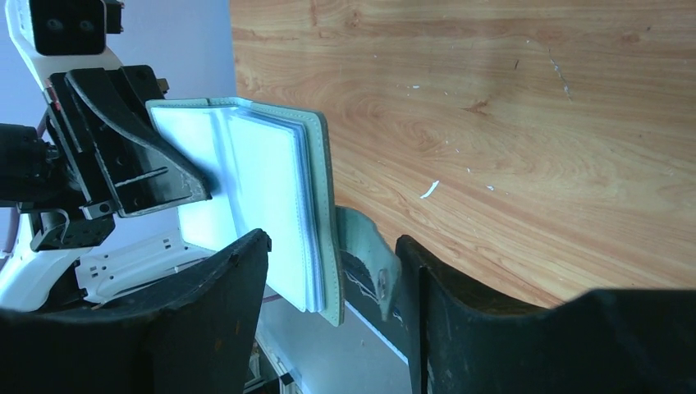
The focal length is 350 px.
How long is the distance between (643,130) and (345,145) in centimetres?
32.2

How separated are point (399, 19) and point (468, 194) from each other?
18.8 cm

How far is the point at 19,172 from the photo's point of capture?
0.263 metres

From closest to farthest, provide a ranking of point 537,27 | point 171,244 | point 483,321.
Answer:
point 483,321, point 537,27, point 171,244

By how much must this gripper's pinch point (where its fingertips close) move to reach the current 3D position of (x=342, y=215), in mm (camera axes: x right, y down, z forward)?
(5, -8, 17)

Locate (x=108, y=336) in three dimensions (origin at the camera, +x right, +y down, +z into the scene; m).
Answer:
(-0.033, 0.020, 0.049)

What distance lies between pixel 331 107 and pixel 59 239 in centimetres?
34.0

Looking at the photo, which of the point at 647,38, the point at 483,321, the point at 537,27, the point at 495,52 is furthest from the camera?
the point at 495,52

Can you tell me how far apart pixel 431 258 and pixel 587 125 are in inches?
7.93

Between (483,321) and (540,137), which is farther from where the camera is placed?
(540,137)

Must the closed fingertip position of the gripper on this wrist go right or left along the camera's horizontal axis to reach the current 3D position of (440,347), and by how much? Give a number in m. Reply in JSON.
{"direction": "right", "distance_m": 0.027}

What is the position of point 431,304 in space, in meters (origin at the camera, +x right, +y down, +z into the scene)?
(0.021, 0.027, 0.087)

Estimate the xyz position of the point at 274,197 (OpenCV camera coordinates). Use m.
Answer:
(-0.035, 0.001, 0.177)

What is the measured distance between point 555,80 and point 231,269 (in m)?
0.257

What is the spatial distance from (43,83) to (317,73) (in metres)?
0.328

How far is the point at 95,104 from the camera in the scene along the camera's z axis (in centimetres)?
21.9

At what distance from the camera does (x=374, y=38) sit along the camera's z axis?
1.277 feet

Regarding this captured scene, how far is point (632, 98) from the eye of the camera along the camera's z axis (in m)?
0.217

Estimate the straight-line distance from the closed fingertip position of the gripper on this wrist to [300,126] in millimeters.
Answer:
50

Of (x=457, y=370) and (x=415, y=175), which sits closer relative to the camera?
(x=457, y=370)

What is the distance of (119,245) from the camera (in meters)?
0.786

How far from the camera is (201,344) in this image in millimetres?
80

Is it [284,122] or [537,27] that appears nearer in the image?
[284,122]

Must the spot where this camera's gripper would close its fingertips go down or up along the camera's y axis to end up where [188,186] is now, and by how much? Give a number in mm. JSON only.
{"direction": "up", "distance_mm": 23}

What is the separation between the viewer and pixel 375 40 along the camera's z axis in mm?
388

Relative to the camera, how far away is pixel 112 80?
9.35 inches

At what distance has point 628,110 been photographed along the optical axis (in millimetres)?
220
